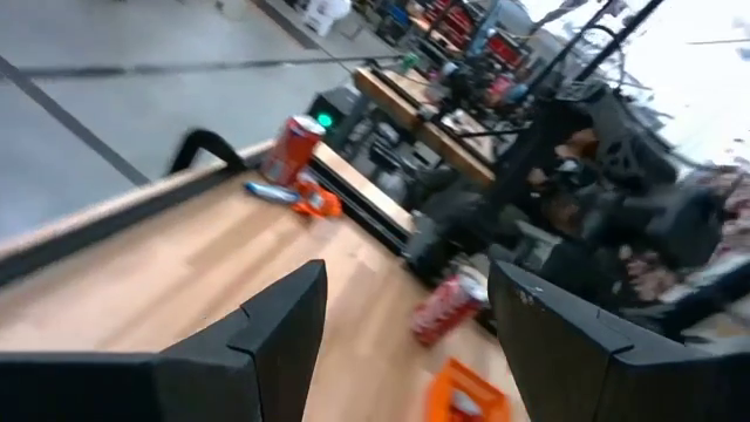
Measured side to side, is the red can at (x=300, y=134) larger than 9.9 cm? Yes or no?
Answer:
no
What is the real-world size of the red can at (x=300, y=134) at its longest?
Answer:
about 12.7 cm
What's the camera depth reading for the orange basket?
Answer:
about 53.6 cm
